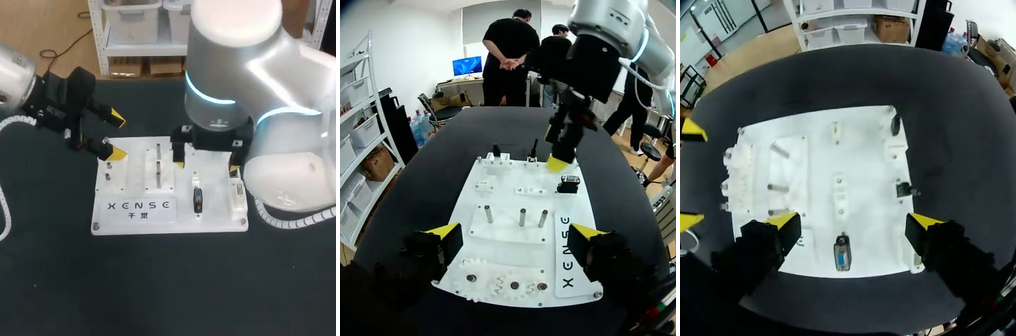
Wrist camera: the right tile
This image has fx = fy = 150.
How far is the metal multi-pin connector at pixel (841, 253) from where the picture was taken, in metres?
~0.13 metres
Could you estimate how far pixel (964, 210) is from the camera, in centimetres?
~17 centimetres
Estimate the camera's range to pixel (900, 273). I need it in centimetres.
~16 centimetres
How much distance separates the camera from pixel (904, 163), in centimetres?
~19 centimetres
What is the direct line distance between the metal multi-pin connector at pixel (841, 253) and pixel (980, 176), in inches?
~10 inches
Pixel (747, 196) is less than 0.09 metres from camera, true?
No
